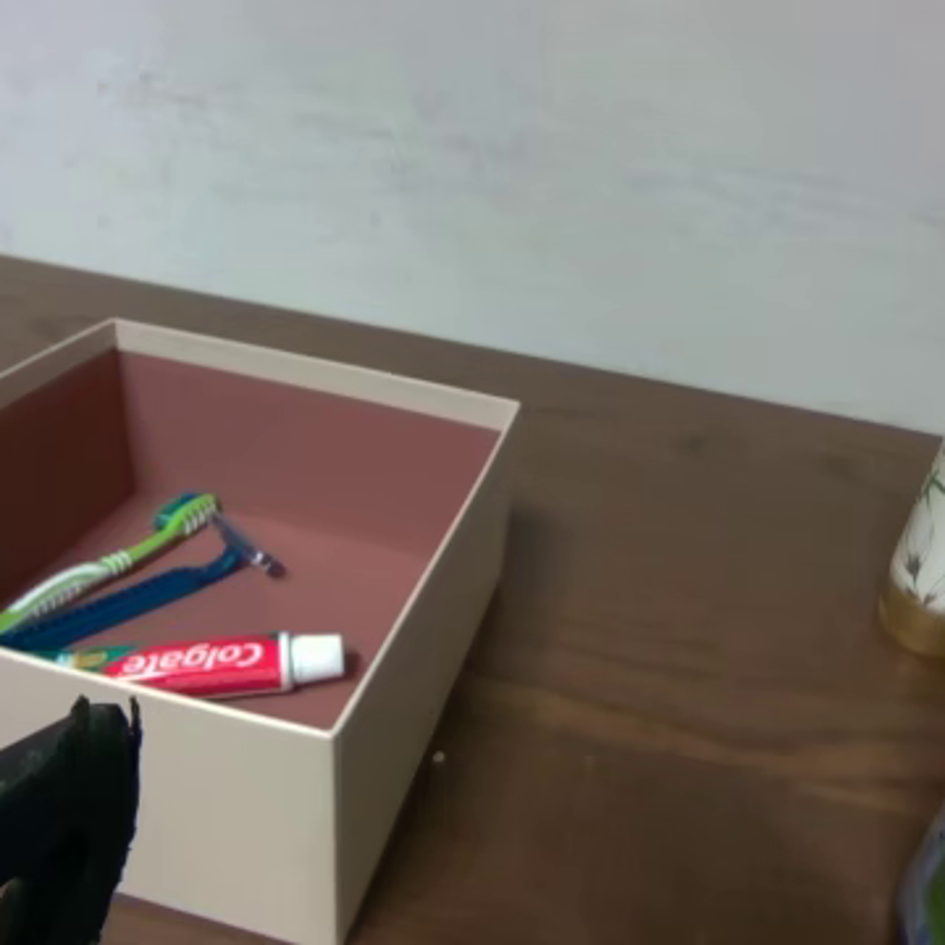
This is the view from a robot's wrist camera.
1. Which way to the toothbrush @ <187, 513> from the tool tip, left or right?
Left, judging by the image.
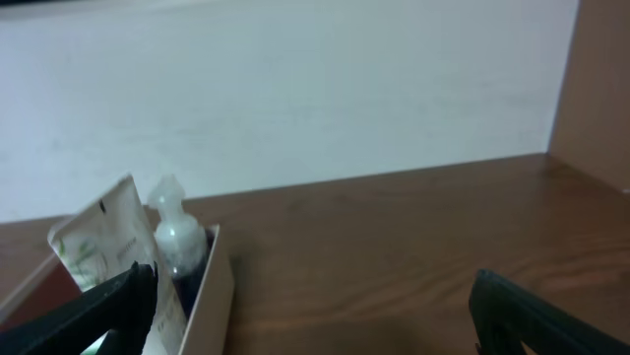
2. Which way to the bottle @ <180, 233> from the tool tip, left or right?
Left, judging by the image.
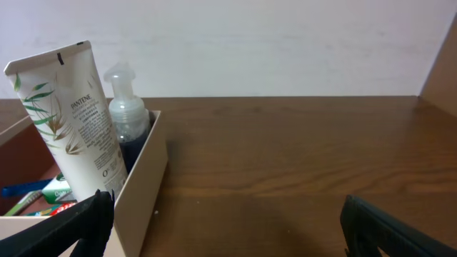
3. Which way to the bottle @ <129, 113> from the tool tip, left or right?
Left, judging by the image.
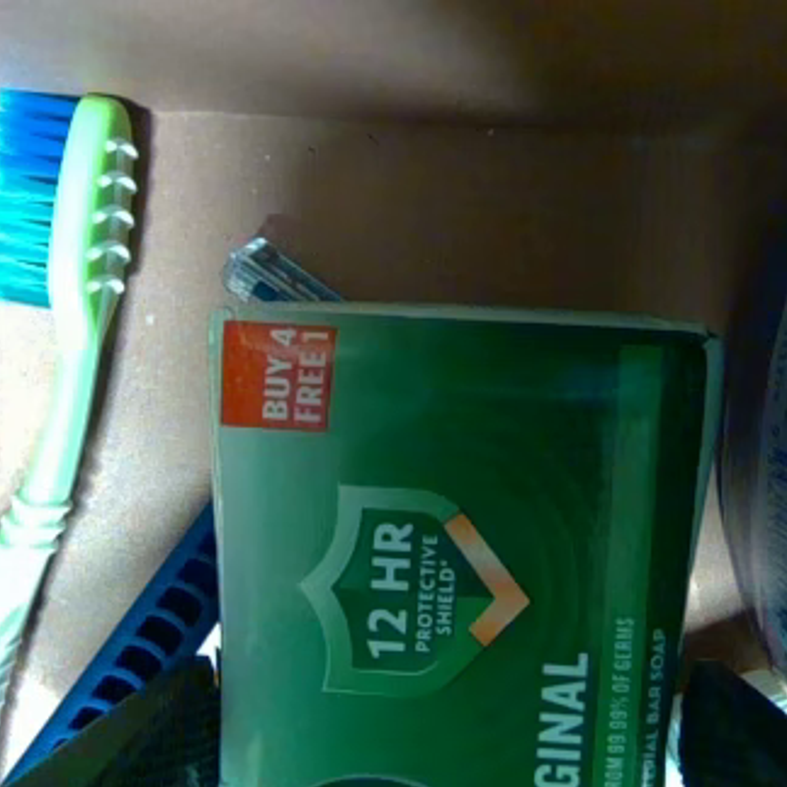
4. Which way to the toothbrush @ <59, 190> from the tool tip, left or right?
Left, judging by the image.
